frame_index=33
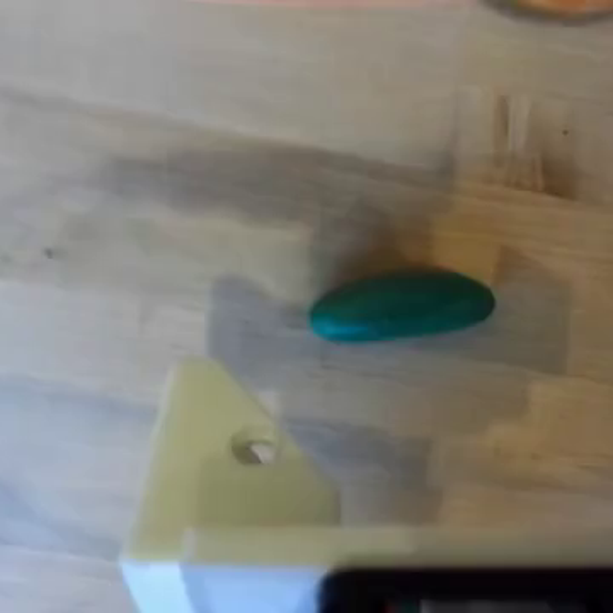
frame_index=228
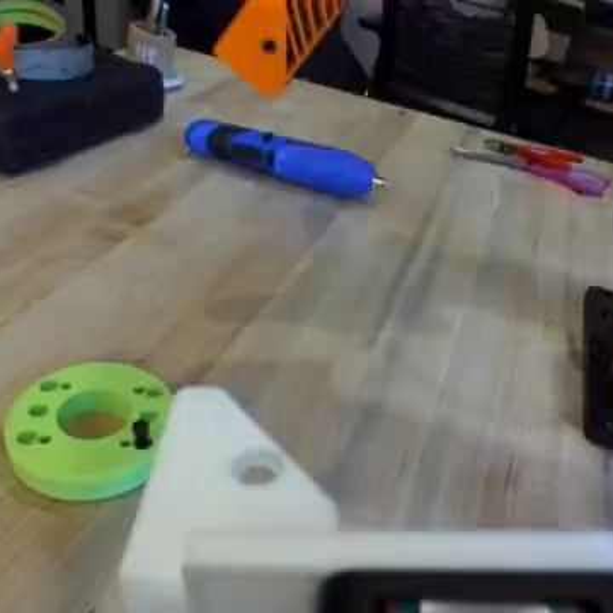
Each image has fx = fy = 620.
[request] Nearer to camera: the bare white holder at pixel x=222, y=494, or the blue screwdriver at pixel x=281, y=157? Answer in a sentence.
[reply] The bare white holder at pixel x=222, y=494 and the blue screwdriver at pixel x=281, y=157 differ in depth, and the closer of them is the bare white holder.
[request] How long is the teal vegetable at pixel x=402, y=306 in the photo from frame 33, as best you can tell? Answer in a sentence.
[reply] End to end, the teal vegetable at pixel x=402, y=306 in the photo from frame 33 spans about 90 mm.
